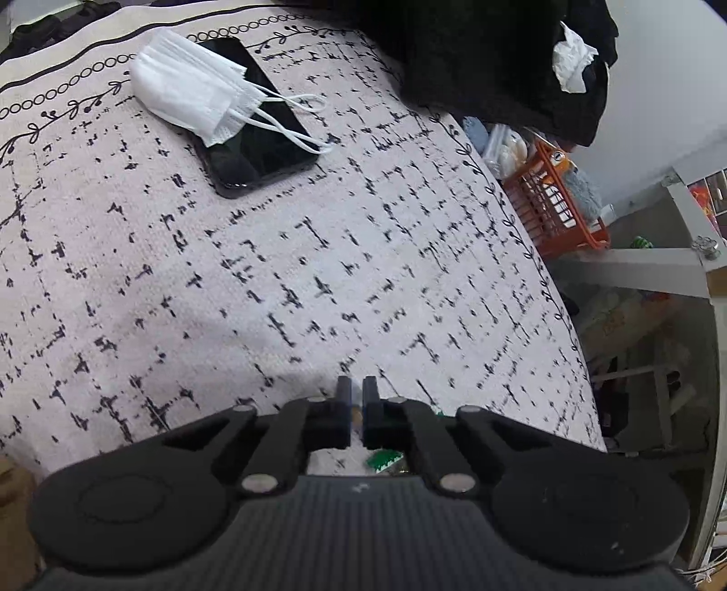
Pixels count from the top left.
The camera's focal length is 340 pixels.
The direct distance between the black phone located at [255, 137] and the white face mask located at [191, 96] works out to five centimetres.
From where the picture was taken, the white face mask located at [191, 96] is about sixteen centimetres away.
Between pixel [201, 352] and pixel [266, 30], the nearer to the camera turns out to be pixel [201, 352].
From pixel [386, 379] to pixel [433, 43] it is twenty-eight centimetres.
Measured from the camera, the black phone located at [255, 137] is nineteen centimetres away.
